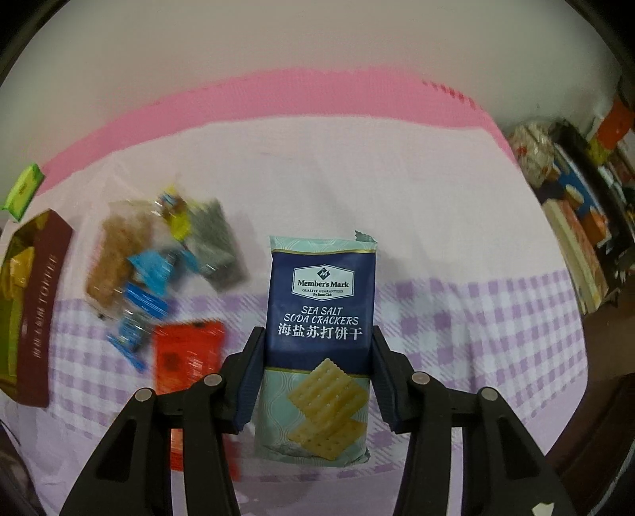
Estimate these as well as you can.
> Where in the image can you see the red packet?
<185, 357>
